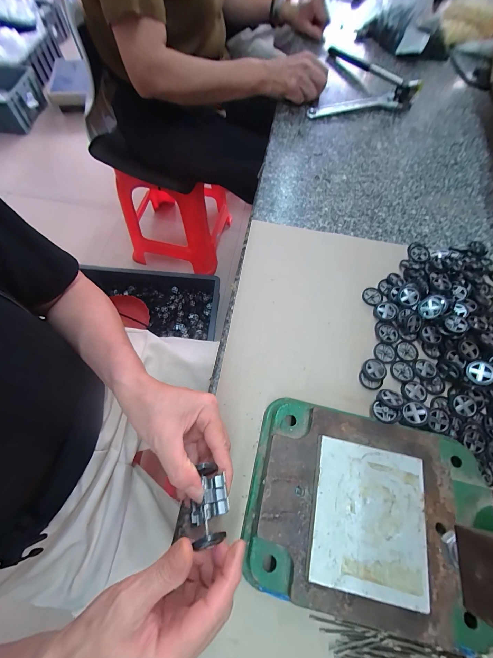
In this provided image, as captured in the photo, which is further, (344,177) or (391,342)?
(344,177)

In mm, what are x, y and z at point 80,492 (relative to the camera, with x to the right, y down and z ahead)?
(-218, 212, 355)

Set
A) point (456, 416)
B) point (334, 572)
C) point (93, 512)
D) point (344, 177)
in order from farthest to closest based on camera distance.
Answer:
point (344, 177), point (93, 512), point (456, 416), point (334, 572)

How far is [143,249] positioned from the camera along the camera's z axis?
1.14m

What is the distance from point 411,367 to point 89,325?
1.296ft

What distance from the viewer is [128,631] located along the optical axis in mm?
177

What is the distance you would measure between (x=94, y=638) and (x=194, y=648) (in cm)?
6.5

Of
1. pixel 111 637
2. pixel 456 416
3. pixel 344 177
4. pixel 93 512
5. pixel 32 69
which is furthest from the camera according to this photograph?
pixel 32 69

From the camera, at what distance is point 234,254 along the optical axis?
134.6cm

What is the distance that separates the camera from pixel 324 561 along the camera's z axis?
0.730 ft

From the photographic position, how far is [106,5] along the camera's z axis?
43.2cm

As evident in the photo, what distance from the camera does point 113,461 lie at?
0.40 metres

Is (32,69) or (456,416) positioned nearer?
(456,416)

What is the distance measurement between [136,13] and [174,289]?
30.83 inches

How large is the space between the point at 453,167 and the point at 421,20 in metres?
0.50

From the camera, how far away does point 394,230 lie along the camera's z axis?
17.02 inches

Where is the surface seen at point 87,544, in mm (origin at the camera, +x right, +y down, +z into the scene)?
(-205, 274, 351)

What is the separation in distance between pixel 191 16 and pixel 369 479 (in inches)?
32.86

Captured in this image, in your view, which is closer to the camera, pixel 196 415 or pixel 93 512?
pixel 196 415

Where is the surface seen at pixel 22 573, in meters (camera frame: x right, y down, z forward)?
(-0.270, 0.293, 0.330)

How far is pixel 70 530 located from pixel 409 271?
576 millimetres

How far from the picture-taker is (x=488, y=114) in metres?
0.58

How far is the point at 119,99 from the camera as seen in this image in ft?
2.02
